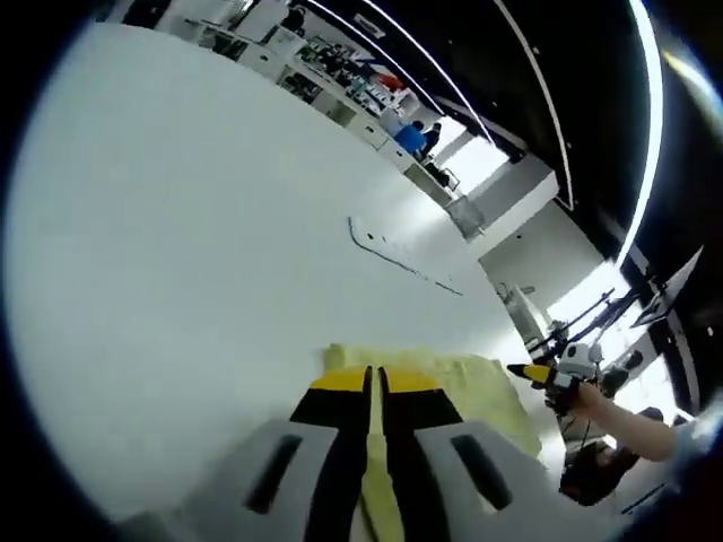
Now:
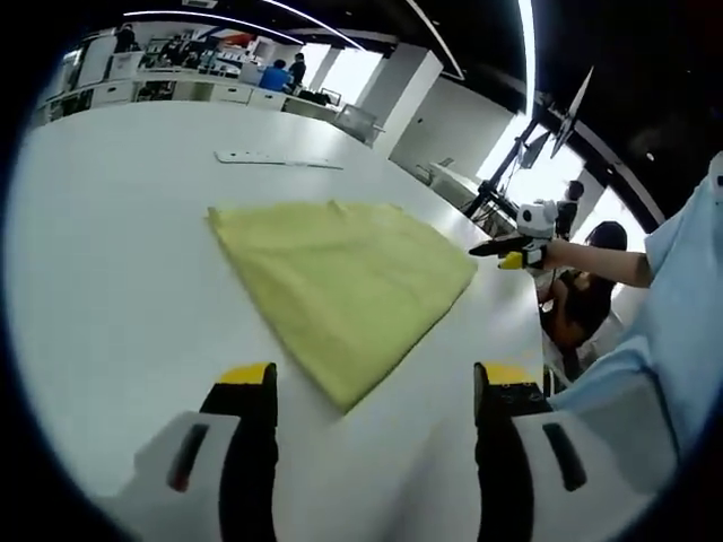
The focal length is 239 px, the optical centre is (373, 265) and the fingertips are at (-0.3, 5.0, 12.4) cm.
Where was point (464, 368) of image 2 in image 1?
out of view
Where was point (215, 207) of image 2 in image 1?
[340, 343]
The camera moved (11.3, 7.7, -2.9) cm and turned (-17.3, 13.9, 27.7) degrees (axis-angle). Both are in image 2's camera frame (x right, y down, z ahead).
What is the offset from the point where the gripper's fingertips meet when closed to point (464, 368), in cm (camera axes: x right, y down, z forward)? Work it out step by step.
In image 1: out of view, so can't triangulate
Depth ≈ 21.3 cm
Right of the camera ≈ 9.3 cm
Down from the camera ≈ 10.5 cm
Offset = (right, down, depth) − fingertips = (9.3, 10.5, 21.3) − (-0.3, 5.0, 12.4) = (9.6, 5.5, 8.9) cm
If I closed now, would that point be between the fingertips? no
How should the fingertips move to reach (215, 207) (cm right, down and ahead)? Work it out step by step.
In image 1: (340, 343)
Lens distortion: too large to triangulate
Depth ≈ 21.1 cm
Right of the camera ≈ -17.1 cm
Down from the camera ≈ -6.3 cm
Offset = (right, down, depth) − fingertips = (-17.1, -6.3, 21.1) − (-0.3, 5.0, 12.4) = (-16.8, -11.3, 8.7) cm
If I closed now, would that point be between the fingertips? no
